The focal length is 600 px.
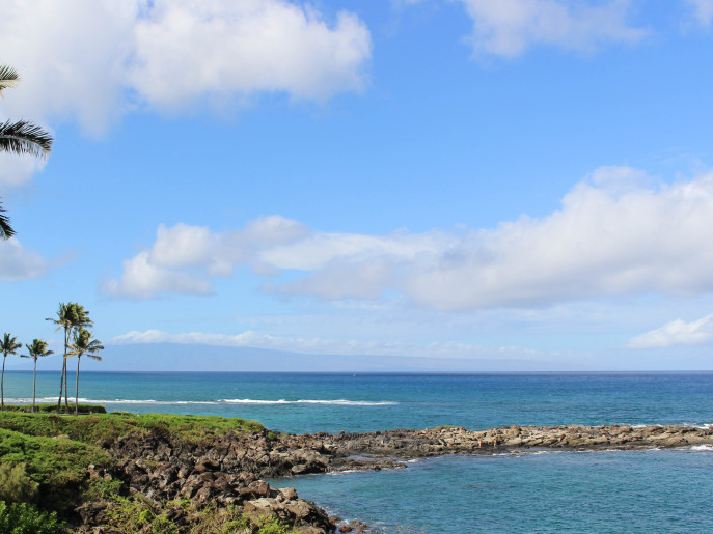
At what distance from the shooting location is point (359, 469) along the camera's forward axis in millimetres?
45465

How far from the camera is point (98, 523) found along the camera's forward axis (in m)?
22.9

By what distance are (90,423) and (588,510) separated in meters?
38.0

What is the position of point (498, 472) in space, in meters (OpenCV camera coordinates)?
(10.38, 15.21, 44.49)

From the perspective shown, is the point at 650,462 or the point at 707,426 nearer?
the point at 650,462

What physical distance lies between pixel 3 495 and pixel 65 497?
20.7ft

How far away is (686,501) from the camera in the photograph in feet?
117

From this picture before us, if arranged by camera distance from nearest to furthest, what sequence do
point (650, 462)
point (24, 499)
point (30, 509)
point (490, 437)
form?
point (30, 509) < point (24, 499) < point (650, 462) < point (490, 437)

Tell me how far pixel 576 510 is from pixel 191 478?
2111 centimetres

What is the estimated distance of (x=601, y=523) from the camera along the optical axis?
30.7m

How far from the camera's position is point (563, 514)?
106ft

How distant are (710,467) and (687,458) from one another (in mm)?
4245

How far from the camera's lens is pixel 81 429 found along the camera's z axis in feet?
154

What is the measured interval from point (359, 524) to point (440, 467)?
19559 millimetres

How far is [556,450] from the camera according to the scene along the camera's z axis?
5657 cm

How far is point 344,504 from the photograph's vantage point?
33313 millimetres

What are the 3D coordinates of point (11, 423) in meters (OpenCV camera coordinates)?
(-25.94, 11.80, 42.61)

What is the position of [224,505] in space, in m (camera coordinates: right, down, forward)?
(-6.11, 11.05, 26.78)

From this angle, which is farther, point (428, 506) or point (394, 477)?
point (394, 477)

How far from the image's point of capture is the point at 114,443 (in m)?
45.8

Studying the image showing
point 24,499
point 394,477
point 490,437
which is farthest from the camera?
point 490,437

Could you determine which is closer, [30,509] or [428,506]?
[30,509]

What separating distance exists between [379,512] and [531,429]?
3944 cm
